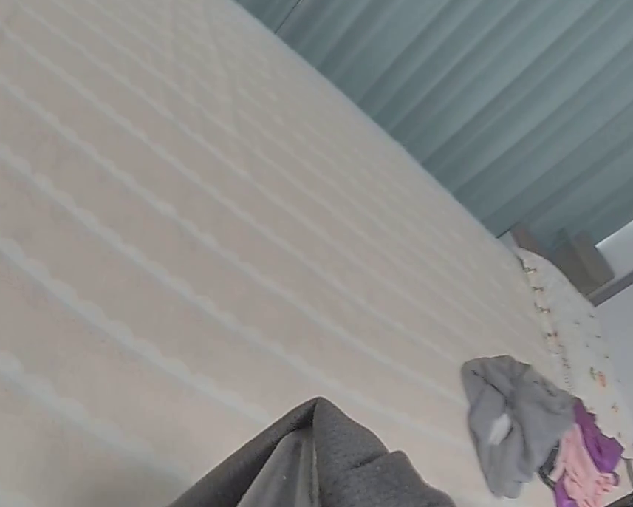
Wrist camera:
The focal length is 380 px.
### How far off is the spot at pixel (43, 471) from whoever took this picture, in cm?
~20 centimeters

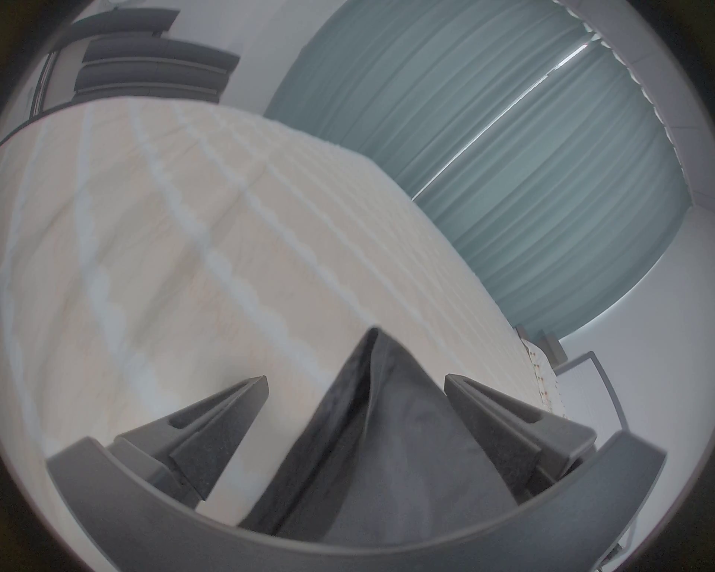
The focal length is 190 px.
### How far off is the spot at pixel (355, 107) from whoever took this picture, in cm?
~110 centimeters

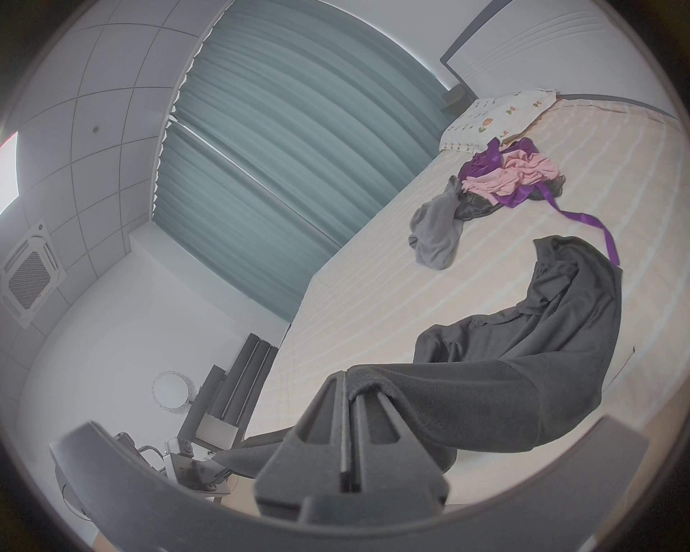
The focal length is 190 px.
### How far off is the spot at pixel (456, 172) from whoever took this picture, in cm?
~68 centimeters

